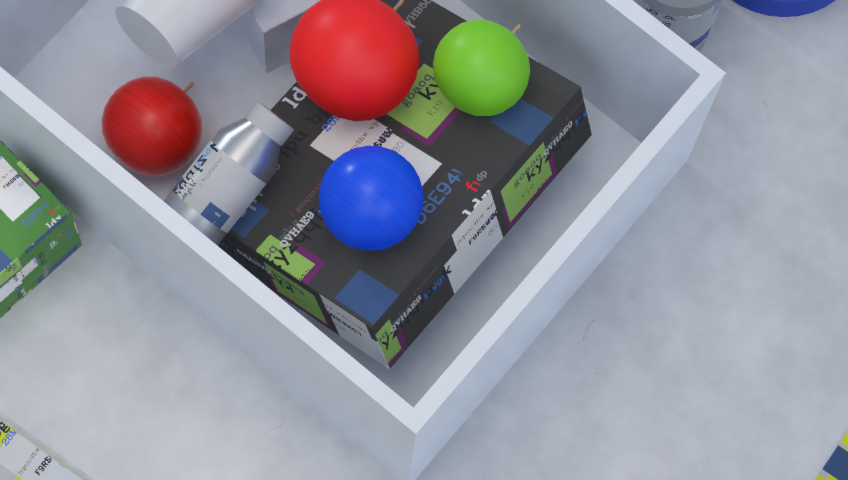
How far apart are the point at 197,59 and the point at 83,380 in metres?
0.24

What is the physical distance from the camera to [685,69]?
1513 millimetres

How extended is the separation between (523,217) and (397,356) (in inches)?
6.18

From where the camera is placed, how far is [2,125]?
5.152ft

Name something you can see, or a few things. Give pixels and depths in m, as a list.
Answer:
- ball (371, 198): 1.478 m

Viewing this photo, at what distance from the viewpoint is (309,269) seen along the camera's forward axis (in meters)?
1.53

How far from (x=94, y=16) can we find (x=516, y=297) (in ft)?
1.33

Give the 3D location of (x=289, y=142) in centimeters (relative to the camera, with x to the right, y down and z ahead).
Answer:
(-8.8, -6.4, 158.4)

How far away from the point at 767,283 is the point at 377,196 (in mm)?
314

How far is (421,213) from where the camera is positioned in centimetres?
153.7

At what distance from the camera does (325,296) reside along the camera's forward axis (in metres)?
1.52

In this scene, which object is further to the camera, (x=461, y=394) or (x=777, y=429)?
(x=777, y=429)

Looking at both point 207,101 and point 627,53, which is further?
point 207,101

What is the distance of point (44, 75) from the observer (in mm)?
1664

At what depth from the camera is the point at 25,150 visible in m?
1.58

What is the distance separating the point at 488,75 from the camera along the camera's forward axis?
1516 mm

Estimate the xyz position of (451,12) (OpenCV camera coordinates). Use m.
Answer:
(0.018, -0.151, 1.612)
